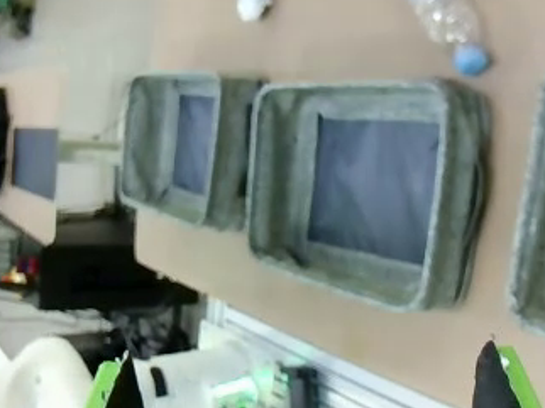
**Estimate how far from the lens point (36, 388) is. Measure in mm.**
Close to 916mm.

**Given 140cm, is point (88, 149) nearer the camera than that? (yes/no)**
no

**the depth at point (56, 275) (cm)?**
The depth is 205.4cm.

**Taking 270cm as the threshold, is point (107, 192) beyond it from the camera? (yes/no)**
yes

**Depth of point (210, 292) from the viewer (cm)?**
Point (210, 292) sits about 98.3cm away.

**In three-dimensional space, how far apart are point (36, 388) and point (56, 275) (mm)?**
Roughly 1197mm.

